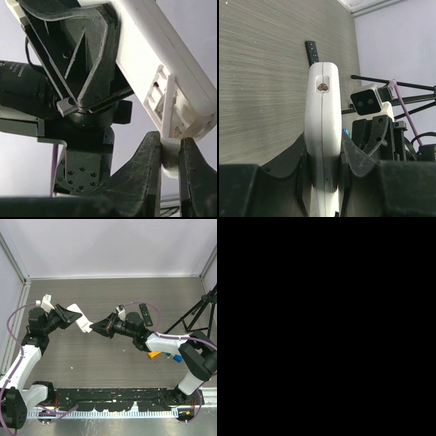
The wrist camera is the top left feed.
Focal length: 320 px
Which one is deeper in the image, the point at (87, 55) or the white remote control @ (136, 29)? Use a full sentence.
In terms of distance to the camera, between the white remote control @ (136, 29) and the point at (87, 55) the larger belongs to the point at (87, 55).

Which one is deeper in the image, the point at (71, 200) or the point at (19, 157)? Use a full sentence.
In terms of distance to the camera, between the point at (19, 157) and the point at (71, 200) the larger belongs to the point at (19, 157).

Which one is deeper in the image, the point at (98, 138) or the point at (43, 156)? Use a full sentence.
In terms of distance to the camera, between the point at (43, 156) and the point at (98, 138) the larger belongs to the point at (43, 156).

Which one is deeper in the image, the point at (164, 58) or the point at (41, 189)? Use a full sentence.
In terms of distance to the camera, between the point at (41, 189) and the point at (164, 58) the larger belongs to the point at (41, 189).

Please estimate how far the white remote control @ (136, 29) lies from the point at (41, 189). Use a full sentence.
As the crow flies, the white remote control @ (136, 29) to the point at (41, 189) is 761 mm.

